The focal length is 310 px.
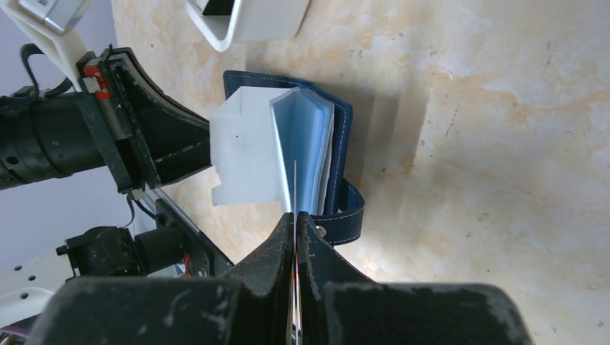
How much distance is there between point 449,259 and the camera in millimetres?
178

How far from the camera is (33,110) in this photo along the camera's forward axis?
204 millimetres

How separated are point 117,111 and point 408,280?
22.1 centimetres

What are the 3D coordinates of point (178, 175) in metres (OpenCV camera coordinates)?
(-0.105, 0.001, 0.257)

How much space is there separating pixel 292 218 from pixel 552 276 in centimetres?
12.4

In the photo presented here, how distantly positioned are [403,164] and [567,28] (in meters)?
0.095

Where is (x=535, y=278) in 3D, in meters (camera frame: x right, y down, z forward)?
(0.111, 0.050, 0.147)

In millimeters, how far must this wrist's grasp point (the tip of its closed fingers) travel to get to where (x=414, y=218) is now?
81

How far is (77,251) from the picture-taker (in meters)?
0.389

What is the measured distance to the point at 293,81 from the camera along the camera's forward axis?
0.227m

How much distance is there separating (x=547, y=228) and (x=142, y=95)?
0.821ft

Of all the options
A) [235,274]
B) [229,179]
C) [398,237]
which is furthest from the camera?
[229,179]

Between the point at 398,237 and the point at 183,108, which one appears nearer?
the point at 398,237

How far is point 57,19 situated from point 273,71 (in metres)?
0.140

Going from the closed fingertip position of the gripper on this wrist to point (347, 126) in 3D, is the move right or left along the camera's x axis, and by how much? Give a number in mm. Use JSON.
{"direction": "right", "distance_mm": 28}

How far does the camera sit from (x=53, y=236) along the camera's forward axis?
2.121ft

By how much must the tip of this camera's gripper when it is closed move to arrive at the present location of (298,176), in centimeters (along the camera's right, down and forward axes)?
(0.0, -1.9, 2.9)

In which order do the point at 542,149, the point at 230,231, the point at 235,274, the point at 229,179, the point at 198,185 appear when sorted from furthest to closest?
the point at 198,185, the point at 230,231, the point at 229,179, the point at 542,149, the point at 235,274

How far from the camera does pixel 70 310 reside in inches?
1.23

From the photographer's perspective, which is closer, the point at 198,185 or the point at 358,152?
the point at 358,152

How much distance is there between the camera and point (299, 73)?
9.21 inches

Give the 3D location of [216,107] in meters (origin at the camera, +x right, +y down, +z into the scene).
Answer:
(-0.096, -0.073, 0.336)

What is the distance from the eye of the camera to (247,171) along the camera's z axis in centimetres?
21.7

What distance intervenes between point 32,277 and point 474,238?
461 millimetres

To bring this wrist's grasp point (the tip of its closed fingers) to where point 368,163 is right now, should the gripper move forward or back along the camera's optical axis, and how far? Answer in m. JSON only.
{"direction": "forward", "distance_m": 0.056}

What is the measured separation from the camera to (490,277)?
16.3 cm

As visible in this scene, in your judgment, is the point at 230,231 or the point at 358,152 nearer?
the point at 358,152
